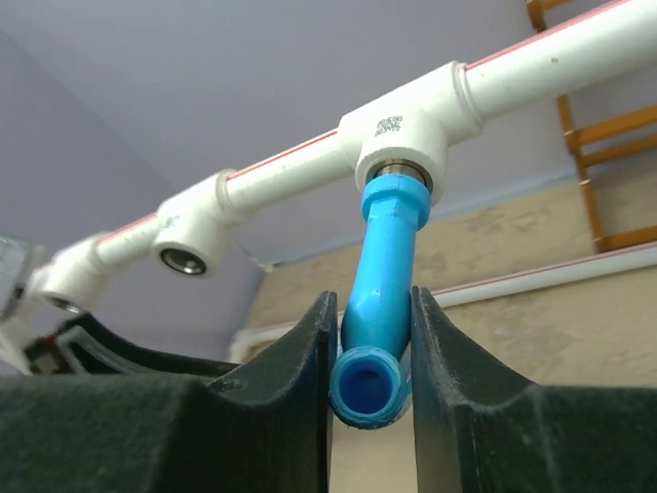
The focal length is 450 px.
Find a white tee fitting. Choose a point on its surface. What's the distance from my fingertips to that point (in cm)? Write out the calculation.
Where the fingertips would meet: at (374, 299), depth ≈ 15.0 cm
White tee fitting: at (199, 216), depth ≈ 25.6 cm
Forward = object depth - fingertip depth = 25.6 - 15.0 = 10.6 cm
Right of the fingertips ≈ -10.2 cm
Down from the fingertips ≈ -3.7 cm
Straight-line distance = sqrt(forward^2 + right^2 + down^2) = sqrt(10.6^2 + (-10.2)^2 + (-3.7)^2) = 15.2 cm
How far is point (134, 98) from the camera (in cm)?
71.8
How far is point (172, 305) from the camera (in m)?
0.80
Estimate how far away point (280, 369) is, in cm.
8.2
